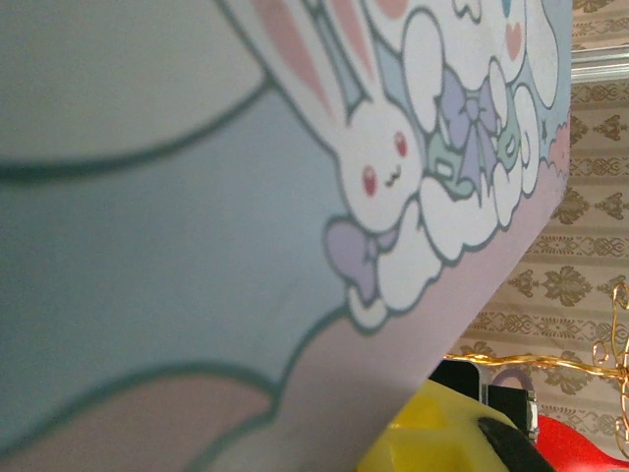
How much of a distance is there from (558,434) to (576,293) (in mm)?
256

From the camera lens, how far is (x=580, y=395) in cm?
60.5

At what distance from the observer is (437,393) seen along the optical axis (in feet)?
0.233

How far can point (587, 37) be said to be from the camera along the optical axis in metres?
0.636

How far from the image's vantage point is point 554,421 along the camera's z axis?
0.495m

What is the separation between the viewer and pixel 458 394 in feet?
0.231

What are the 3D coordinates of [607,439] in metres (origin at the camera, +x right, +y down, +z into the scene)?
(0.447, 0.312, 0.585)

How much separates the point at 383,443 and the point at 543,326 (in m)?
0.699

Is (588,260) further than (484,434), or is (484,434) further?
(588,260)

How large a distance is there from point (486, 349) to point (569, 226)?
0.255 meters

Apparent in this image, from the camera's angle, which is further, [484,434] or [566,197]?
[566,197]

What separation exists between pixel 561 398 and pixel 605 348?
0.105 meters

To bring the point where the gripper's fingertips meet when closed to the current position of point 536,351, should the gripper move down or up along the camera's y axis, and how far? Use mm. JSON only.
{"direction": "down", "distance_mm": 158}

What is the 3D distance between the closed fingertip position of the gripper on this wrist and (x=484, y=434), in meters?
0.043

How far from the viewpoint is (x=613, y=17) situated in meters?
0.591

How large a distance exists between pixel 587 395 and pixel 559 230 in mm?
269

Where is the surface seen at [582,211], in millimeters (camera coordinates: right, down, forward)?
(454, -42, 651)

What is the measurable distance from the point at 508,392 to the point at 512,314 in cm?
53.7

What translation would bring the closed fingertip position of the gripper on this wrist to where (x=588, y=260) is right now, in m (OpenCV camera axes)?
(0.452, 0.005, 0.542)

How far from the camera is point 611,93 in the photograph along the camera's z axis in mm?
672

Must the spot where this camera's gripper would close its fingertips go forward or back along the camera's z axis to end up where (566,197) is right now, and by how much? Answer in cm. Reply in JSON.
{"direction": "forward", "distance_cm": 57.0}

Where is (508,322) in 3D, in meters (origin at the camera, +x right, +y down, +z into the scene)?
(0.330, 0.148, 0.658)

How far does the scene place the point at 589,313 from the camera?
621 mm

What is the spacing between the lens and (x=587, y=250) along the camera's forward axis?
0.638m
